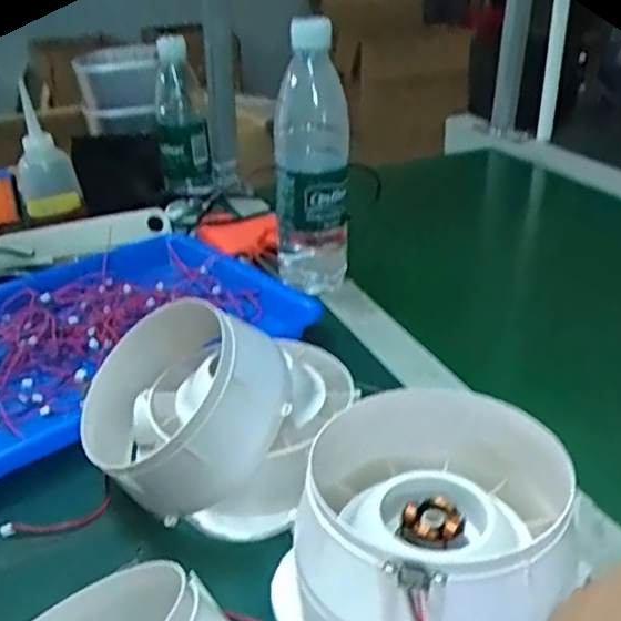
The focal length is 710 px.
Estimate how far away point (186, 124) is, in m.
0.841
